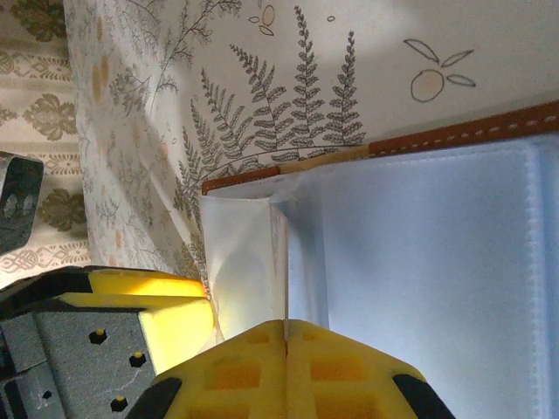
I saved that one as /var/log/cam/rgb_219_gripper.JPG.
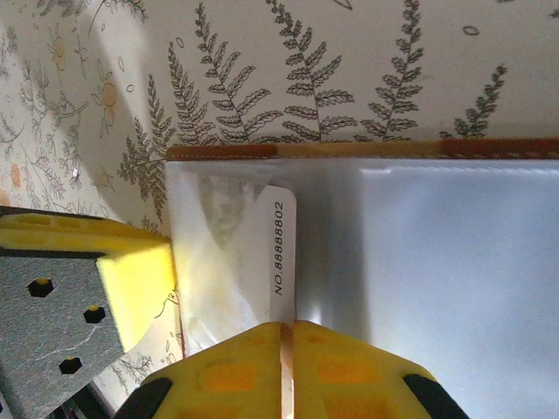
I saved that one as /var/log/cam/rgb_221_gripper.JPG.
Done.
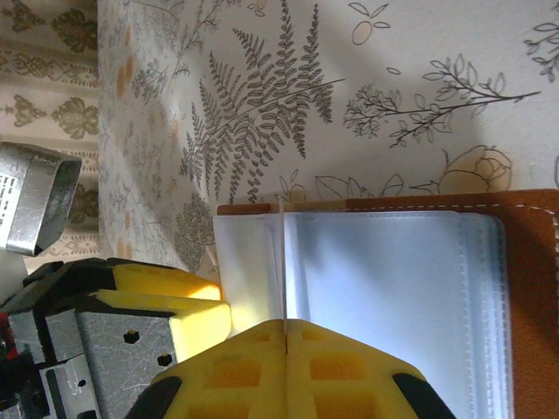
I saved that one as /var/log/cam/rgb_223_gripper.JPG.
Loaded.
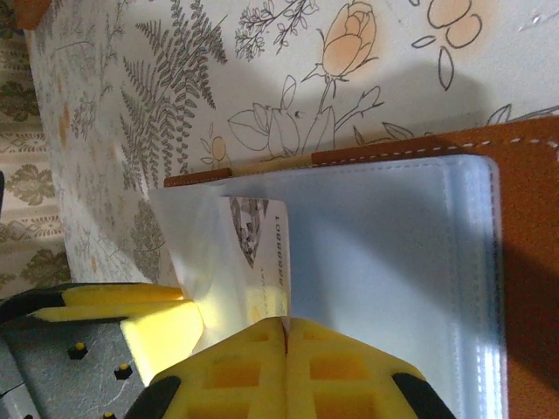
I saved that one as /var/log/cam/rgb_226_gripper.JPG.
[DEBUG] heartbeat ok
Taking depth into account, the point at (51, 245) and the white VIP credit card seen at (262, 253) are 58.3 centimeters apart.
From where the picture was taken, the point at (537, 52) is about 6.0 centimeters away.
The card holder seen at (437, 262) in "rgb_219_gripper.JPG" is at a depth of 8.5 centimeters.
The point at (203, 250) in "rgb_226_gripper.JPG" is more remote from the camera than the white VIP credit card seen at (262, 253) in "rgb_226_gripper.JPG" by 3.5 centimeters.
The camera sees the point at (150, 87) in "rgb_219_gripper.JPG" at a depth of 23.1 centimeters.
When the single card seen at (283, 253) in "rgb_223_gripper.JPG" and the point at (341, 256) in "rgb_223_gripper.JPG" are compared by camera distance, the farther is the single card seen at (283, 253) in "rgb_223_gripper.JPG".
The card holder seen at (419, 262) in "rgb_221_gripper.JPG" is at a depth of 8.2 centimeters.
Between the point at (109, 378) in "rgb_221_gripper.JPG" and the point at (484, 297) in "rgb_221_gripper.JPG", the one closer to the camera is the point at (484, 297) in "rgb_221_gripper.JPG".
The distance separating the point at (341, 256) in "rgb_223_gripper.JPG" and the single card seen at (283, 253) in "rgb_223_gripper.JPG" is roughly 3.0 centimeters.
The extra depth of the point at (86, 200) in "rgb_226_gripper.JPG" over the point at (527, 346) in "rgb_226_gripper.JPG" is 28.4 centimeters.
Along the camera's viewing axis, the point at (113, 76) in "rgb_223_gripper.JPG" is 42.6 centimeters out.
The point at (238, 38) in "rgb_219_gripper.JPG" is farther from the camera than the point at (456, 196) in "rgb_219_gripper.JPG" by 6.6 centimeters.
